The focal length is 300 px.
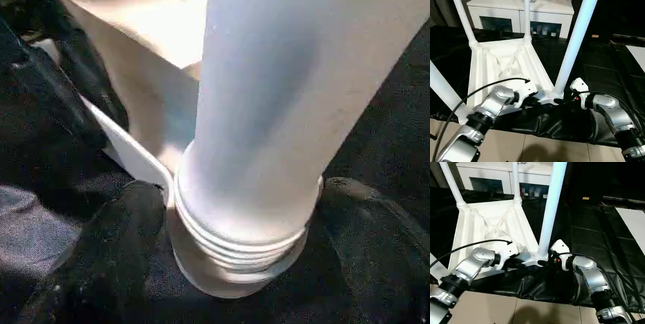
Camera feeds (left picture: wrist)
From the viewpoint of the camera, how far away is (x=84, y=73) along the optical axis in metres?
0.17

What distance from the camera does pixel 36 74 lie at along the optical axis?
0.15 meters

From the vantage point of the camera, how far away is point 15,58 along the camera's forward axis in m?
0.15

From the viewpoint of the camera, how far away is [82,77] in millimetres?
170
